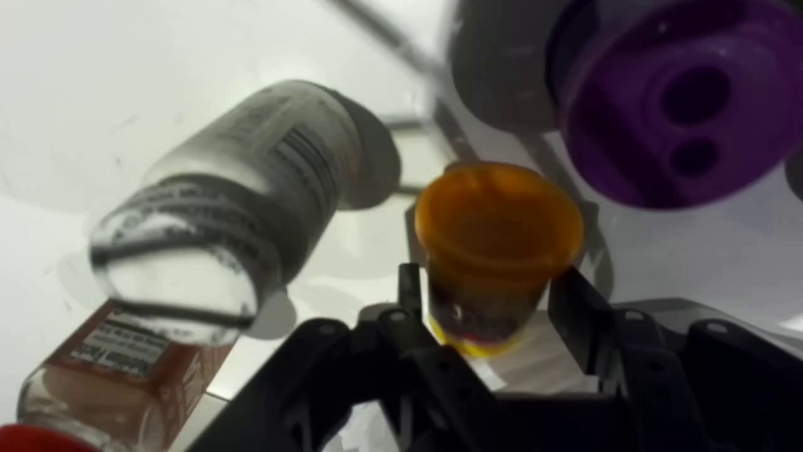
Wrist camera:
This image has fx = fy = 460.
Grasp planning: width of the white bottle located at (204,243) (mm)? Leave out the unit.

40

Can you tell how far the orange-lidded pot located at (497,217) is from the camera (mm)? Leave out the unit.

148

